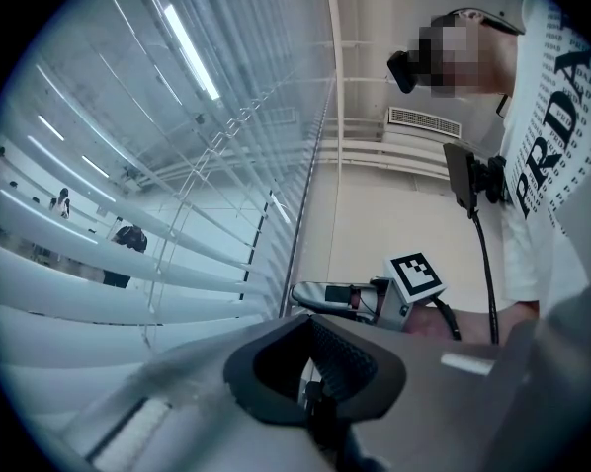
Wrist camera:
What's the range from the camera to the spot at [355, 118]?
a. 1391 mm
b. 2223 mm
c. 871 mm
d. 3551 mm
a

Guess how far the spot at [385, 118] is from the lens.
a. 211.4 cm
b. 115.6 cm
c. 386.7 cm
b

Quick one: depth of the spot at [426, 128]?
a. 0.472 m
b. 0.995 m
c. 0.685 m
b

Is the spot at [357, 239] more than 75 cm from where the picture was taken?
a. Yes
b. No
a

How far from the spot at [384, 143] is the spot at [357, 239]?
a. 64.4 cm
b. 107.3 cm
b

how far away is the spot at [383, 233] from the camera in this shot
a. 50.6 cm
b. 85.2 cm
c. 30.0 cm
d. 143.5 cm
d

